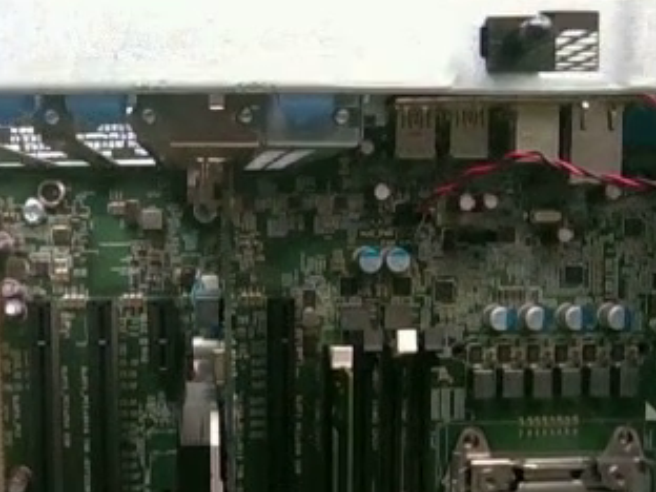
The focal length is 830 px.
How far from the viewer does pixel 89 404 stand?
27.8cm

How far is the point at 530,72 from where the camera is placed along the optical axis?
14.4cm

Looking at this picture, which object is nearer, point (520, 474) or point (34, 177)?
point (34, 177)

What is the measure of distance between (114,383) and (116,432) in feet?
0.056

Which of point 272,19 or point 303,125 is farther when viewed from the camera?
point 303,125

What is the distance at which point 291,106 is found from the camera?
16.8cm

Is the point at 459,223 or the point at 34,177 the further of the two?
the point at 459,223

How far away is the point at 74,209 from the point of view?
27.6cm

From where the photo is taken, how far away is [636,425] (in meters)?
0.309

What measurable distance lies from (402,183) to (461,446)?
9.5cm

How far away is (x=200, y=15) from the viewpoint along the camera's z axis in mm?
133

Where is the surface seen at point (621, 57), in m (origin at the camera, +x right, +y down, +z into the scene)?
(0.048, -0.031, 0.145)

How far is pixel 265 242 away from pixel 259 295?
1.8cm

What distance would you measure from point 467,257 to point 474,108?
5.2cm

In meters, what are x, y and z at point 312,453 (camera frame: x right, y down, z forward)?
(-0.006, 0.073, 0.290)

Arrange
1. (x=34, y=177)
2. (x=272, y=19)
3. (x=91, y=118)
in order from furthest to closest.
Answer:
1. (x=34, y=177)
2. (x=91, y=118)
3. (x=272, y=19)

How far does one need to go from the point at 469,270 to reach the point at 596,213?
49 millimetres

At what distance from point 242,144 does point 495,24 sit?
0.189 ft

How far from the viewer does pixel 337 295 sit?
291 millimetres

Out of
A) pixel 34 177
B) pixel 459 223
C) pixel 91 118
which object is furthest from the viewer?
pixel 459 223

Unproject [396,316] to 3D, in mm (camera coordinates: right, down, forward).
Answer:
(23, 24, 291)

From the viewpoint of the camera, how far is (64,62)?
0.428 ft

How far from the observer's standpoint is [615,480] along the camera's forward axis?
0.993ft
